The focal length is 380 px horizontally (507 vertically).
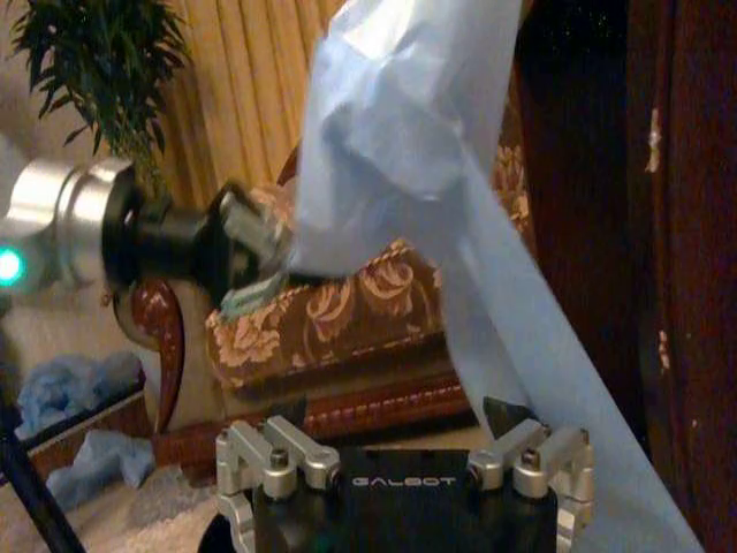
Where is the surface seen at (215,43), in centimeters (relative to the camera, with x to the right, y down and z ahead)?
(-104.0, -120.7, 248.1)

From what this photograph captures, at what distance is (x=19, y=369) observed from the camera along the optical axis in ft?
6.68

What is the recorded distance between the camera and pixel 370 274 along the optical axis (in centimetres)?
93.8

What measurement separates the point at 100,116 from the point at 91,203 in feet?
6.82

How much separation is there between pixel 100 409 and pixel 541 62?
5.783ft

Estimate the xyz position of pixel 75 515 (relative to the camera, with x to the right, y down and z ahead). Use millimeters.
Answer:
(-1006, 587, 1262)

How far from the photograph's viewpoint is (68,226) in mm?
275

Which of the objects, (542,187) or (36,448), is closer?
(542,187)

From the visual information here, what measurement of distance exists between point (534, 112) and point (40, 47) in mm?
2340

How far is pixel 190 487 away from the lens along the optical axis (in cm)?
123.0

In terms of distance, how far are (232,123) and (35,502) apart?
2.38m

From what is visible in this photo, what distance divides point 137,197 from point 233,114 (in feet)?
8.35

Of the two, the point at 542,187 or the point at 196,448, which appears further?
the point at 196,448

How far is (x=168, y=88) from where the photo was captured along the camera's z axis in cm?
253.4

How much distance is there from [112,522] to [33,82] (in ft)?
5.59

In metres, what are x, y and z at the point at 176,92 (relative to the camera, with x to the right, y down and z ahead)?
(-1.334, -0.983, 2.543)

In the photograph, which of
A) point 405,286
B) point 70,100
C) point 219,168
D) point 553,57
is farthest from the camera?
point 219,168

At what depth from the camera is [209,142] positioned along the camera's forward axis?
262.1cm

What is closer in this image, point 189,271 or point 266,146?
point 189,271

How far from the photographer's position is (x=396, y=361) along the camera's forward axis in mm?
1035

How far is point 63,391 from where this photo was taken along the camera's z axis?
149.5 cm

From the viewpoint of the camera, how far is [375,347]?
3.092 ft

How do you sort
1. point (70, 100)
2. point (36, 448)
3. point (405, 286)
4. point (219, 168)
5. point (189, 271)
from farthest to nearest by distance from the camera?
point (219, 168)
point (70, 100)
point (36, 448)
point (405, 286)
point (189, 271)
